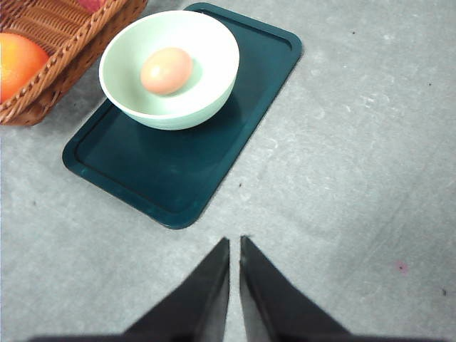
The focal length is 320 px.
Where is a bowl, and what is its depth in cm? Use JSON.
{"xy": [195, 32], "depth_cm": 33.8}
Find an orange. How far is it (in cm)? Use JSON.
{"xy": [23, 57], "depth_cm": 32.5}
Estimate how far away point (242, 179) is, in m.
0.320
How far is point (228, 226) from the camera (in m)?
0.300
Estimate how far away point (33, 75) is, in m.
0.325
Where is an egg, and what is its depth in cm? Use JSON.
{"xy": [167, 69], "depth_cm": 32.7}
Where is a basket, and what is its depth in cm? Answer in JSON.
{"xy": [84, 30], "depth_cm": 32.6}
